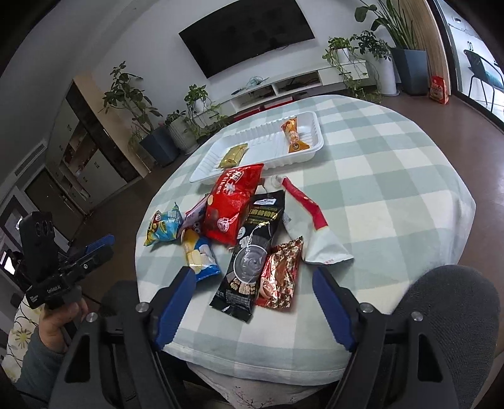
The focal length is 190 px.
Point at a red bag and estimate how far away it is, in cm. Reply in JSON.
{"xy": [235, 186], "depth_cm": 25.1}
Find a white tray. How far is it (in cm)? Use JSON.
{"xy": [268, 145], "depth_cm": 41.5}
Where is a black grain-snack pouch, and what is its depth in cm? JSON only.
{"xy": [235, 297], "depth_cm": 18.4}
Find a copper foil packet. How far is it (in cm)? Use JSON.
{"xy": [279, 274], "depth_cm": 18.2}
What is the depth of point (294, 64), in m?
1.704
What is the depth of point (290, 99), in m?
1.821
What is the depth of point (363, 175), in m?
0.239
